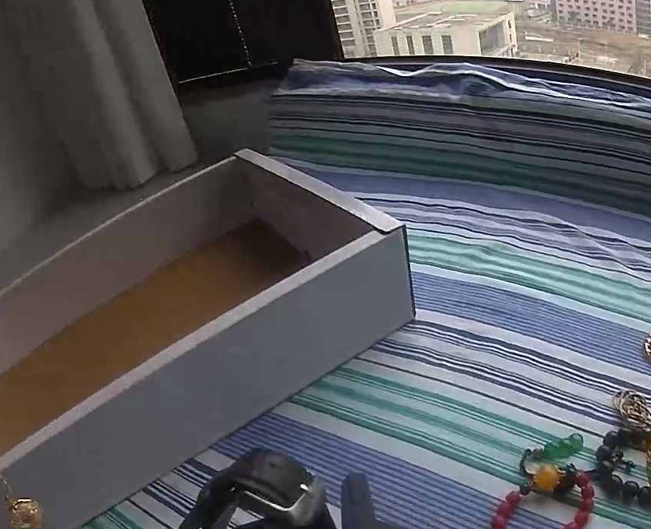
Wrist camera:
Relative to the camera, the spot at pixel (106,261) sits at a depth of 21 inches.
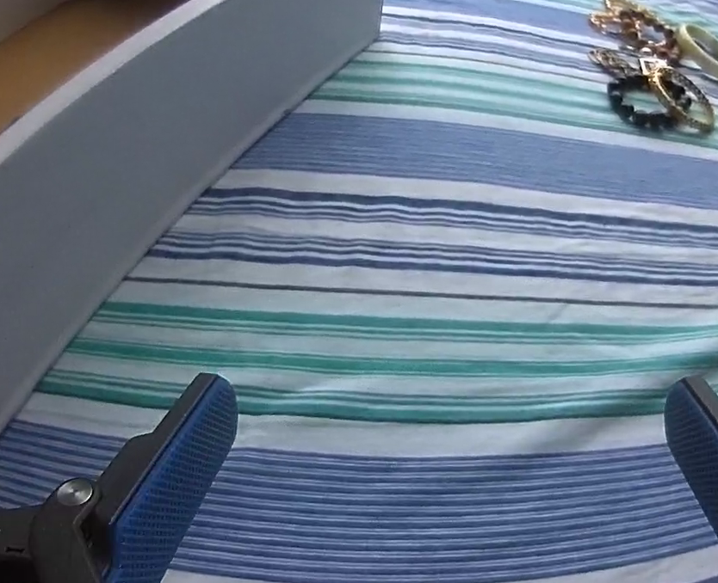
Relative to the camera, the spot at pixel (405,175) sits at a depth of 11 inches.
